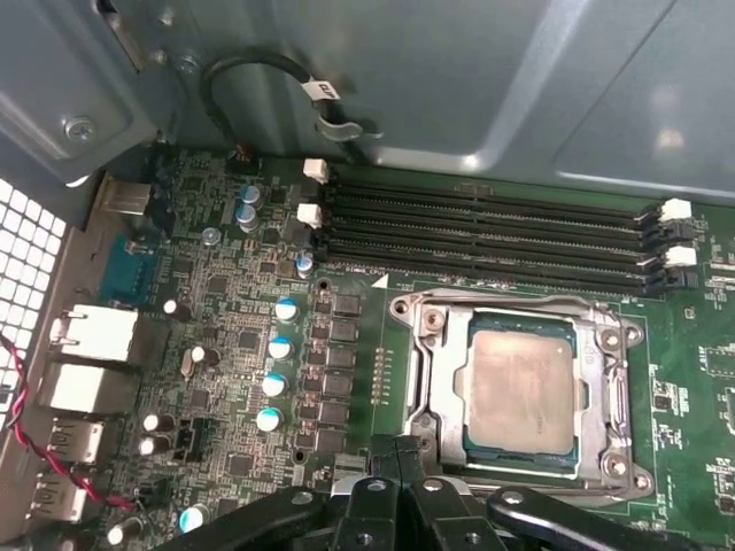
Prompt: Who is nearer to the camera, the spot at pixel (466, 521) or the spot at pixel (465, 180)?
Response: spot at pixel (466, 521)

Prompt: Checking: how far is the spot at pixel (547, 400) from my camera right now (cm)? Digits only.
Response: 16.7

Prompt: depth of the spot at pixel (217, 234)
(in cm) Digits only.
Response: 18.9

